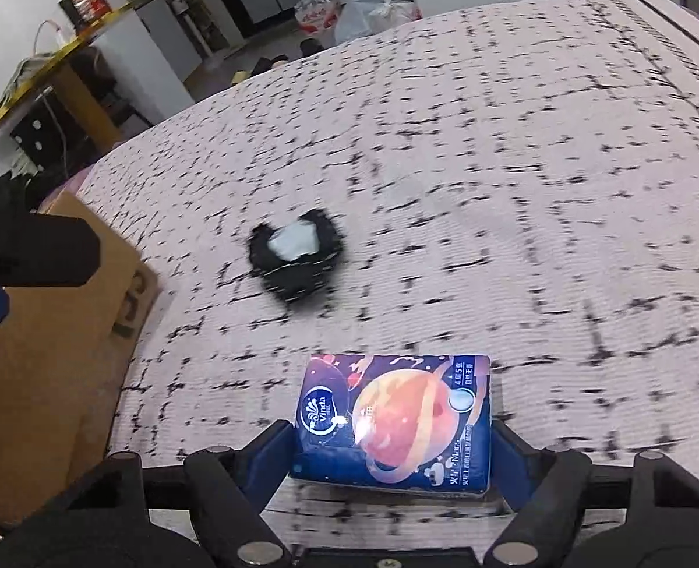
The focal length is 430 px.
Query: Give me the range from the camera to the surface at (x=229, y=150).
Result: 418 millimetres
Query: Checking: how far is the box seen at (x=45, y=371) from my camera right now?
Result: 184 millimetres
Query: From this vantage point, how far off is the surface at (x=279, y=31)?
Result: 2628 millimetres
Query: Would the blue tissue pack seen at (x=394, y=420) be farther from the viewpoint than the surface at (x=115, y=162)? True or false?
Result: false
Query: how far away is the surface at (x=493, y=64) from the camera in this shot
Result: 326 millimetres
